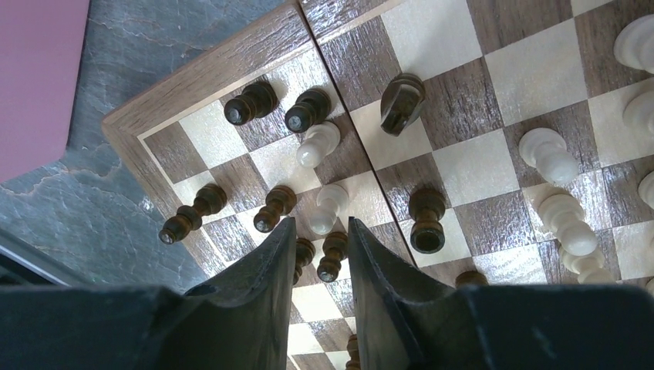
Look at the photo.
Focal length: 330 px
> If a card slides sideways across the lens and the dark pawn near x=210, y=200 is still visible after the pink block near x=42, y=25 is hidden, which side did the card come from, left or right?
Left
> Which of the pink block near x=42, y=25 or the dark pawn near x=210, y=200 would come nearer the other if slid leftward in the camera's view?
The dark pawn
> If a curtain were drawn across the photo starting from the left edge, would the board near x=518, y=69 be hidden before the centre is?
No
